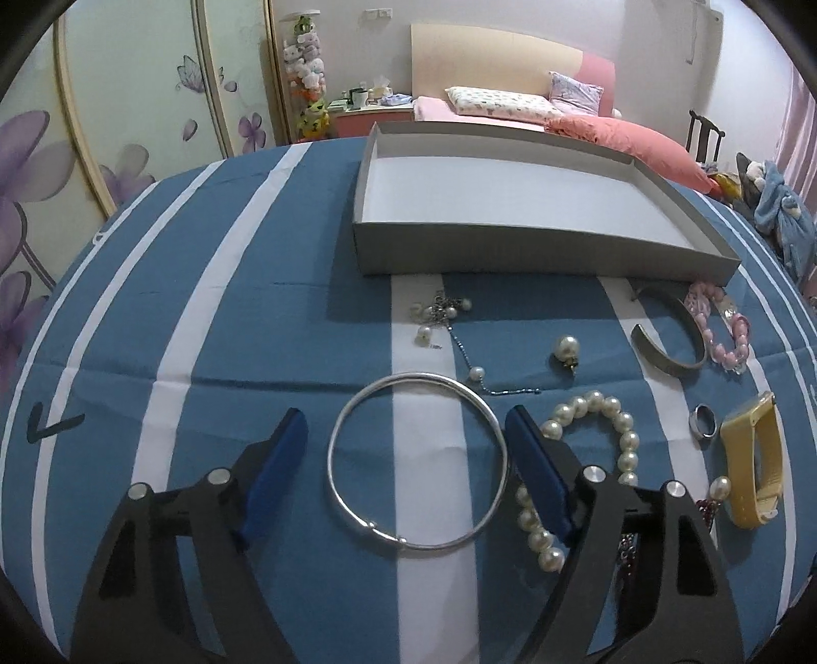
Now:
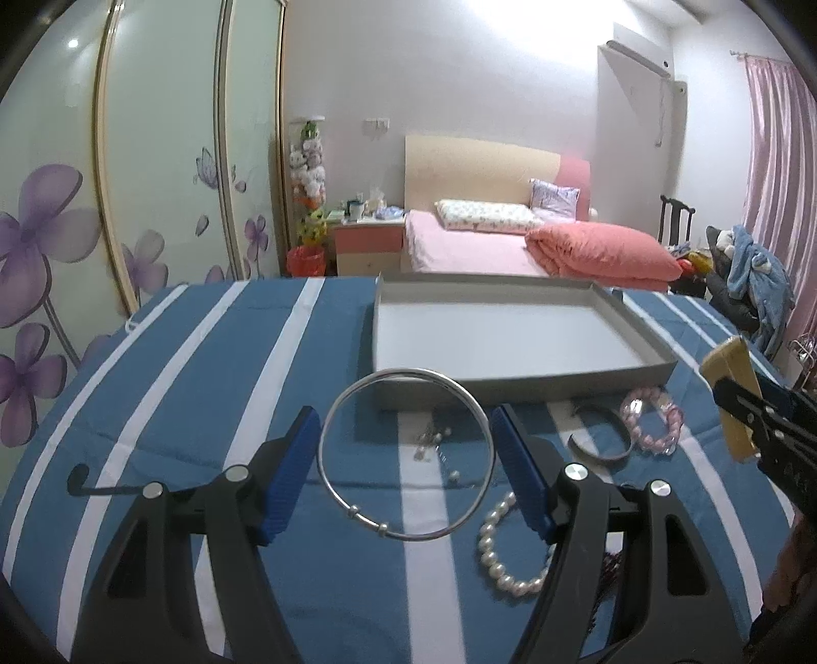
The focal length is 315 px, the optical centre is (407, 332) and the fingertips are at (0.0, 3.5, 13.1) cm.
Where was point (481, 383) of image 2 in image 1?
[507, 233]
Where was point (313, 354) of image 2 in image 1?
[285, 218]
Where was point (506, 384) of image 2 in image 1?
[540, 241]
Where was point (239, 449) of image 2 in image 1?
[180, 344]
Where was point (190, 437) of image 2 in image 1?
[130, 341]
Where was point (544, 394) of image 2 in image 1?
[592, 265]
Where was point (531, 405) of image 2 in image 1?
[581, 277]
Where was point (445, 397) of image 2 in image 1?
[459, 254]
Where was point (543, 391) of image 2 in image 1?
[590, 261]
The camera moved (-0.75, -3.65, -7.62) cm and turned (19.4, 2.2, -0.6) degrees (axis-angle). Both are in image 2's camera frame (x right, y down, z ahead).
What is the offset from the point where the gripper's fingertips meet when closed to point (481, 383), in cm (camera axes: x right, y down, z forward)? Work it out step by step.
Same point in image 1: (507, 233)
Lens distortion: too large to triangulate
Estimated depth ≈ 23.5 cm
Right of the camera ≈ 5.7 cm
Down from the camera ≈ 3.9 cm
From the fingertips = (right, down, depth) - fingertips = (5.7, 3.9, 23.5) - (0.0, 3.5, 13.1) = (5.7, 0.4, 10.4) cm
Would the fingertips close on that exact spot? no
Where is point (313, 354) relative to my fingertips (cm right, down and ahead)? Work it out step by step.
Same point in image 1: (285, 218)
Lens distortion: too large to triangulate
Estimated depth ≈ 31.0 cm
Right of the camera ≈ -9.6 cm
Down from the camera ≈ 2.2 cm
From the fingertips = (right, down, depth) - fingertips = (-9.6, 2.2, 31.0) - (0.0, 3.5, 13.1) = (-9.6, -1.3, 17.9) cm
Would the fingertips close on that exact spot? no
